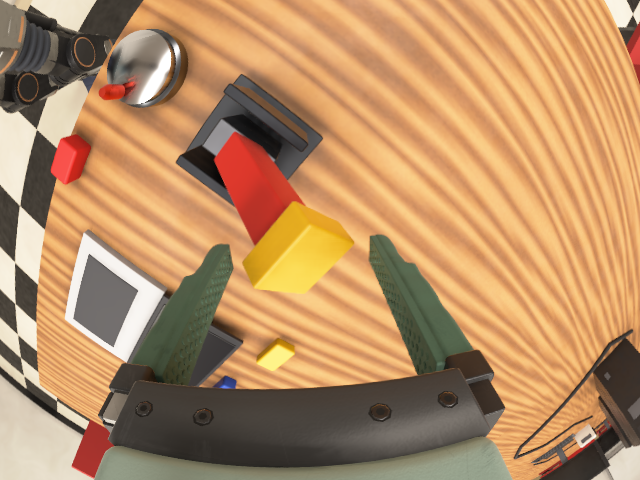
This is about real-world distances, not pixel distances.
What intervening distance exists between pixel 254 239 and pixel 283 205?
27 mm

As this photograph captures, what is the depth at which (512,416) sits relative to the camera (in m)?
0.794

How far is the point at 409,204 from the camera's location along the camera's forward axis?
385mm

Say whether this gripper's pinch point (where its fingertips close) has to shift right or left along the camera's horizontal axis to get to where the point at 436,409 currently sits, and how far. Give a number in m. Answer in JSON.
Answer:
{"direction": "right", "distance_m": 0.036}

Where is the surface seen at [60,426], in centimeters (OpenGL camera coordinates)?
(-320.2, -230.1, -199.3)

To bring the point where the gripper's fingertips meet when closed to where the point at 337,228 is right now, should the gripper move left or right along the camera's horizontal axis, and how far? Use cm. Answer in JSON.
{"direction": "right", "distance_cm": 2.2}

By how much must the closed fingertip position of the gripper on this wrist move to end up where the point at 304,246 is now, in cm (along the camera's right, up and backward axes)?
(0.4, 0.4, 2.4)

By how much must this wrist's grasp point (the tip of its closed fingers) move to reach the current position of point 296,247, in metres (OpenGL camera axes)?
(0.000, 0.004, 0.027)

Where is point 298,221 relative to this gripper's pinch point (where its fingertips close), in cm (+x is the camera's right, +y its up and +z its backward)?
(0.1, 1.6, 2.9)

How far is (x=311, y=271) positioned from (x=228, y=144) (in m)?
0.120

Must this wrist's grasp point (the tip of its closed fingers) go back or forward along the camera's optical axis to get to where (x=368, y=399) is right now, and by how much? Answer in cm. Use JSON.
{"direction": "back", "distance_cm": 11.3}

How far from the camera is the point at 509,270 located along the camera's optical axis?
0.454m

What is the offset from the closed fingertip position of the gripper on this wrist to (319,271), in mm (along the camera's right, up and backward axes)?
(11, -11, -2)

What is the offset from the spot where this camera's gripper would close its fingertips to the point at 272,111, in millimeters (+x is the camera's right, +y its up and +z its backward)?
(-30, 120, -68)

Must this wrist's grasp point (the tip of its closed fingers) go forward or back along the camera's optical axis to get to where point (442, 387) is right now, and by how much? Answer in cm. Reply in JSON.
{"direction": "back", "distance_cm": 11.3}

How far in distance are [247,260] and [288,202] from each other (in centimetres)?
4.1

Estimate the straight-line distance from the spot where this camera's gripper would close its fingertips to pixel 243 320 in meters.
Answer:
0.339

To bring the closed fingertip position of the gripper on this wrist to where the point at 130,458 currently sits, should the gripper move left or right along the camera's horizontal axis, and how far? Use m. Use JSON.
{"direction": "left", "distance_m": 0.025}

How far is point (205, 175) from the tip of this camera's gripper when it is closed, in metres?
0.124

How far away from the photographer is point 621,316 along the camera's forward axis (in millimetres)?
621
